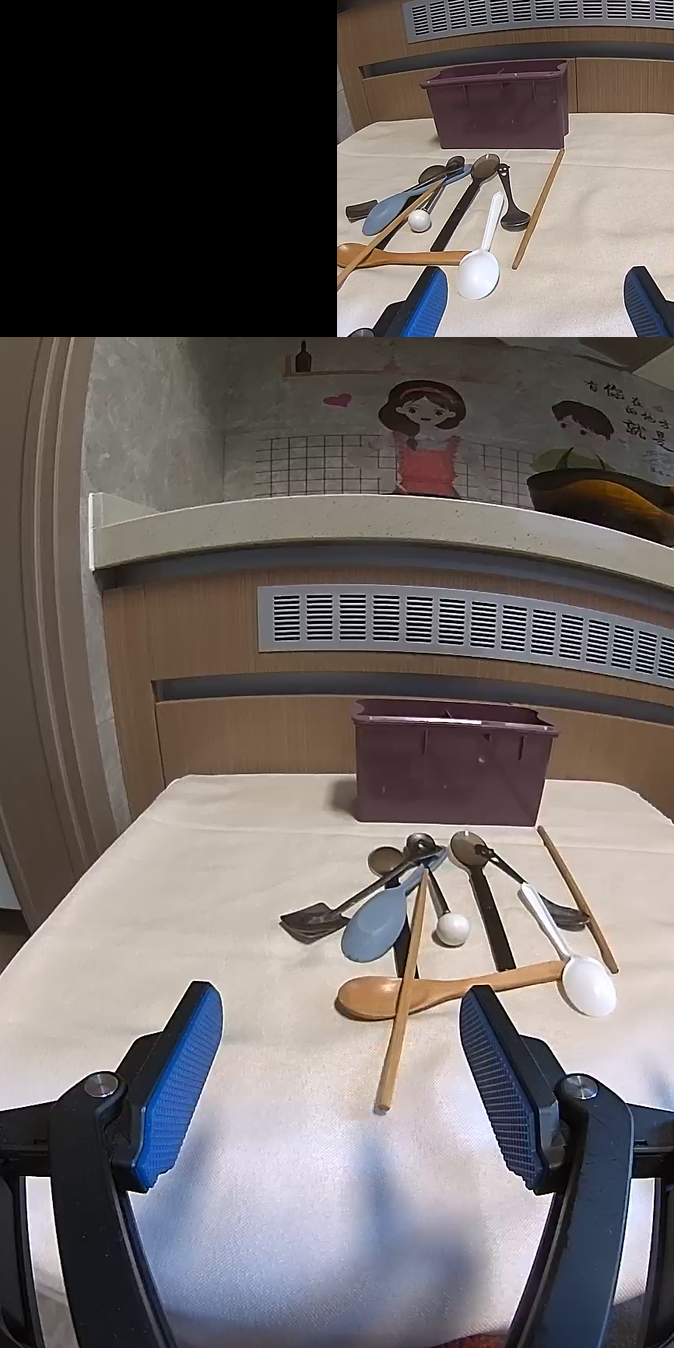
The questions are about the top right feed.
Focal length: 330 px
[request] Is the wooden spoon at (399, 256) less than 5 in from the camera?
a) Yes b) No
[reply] b)
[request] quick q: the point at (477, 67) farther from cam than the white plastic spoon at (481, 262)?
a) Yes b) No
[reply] a)
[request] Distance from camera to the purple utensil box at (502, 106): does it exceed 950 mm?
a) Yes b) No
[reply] b)
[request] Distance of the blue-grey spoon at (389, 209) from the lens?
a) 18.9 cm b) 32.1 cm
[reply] b)
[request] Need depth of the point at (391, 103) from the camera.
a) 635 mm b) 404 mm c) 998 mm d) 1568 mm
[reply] a)
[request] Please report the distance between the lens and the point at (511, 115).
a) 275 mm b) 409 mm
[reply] b)
